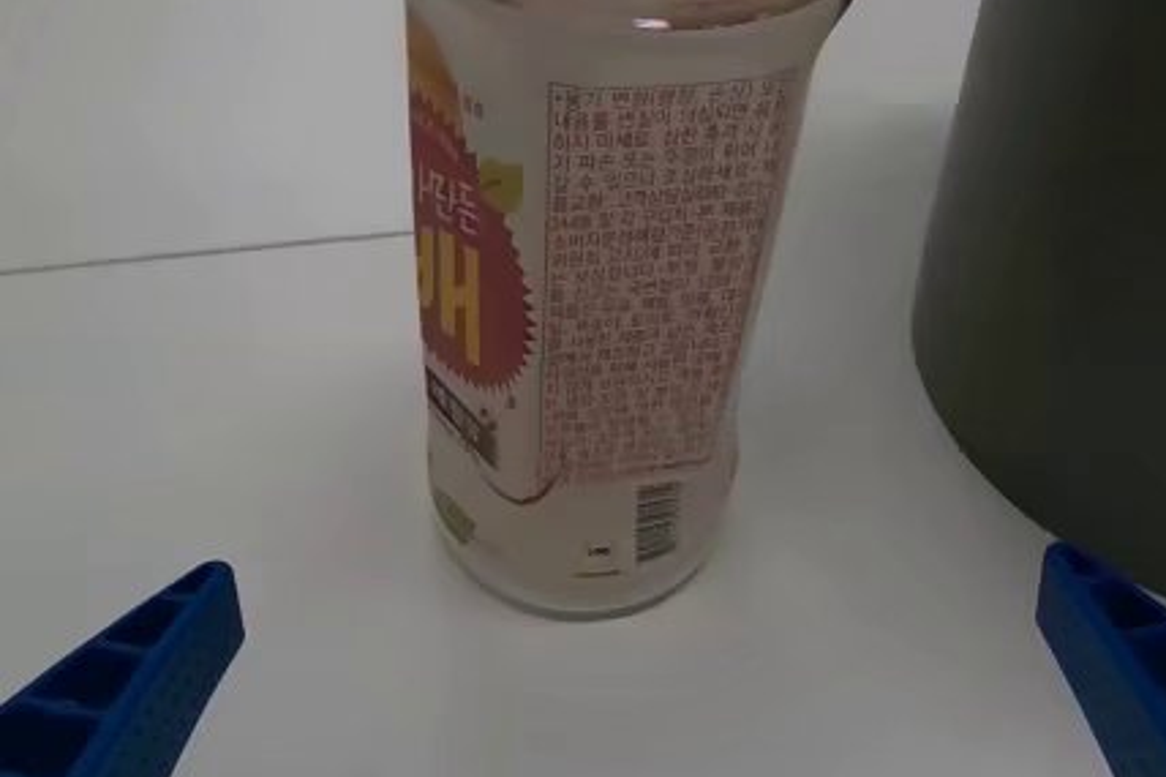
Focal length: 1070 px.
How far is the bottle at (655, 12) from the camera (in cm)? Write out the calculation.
True size: about 6.1 cm
Endpoints: (404, 12), (843, 12)
Size in pixels = 843 - 404 = 439 px
Distance = focal length * true size / size in pixels = 1070 * 6.1 / 439 = 14.9 cm
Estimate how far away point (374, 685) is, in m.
0.212
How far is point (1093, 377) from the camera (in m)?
0.225
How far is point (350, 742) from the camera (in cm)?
20.3
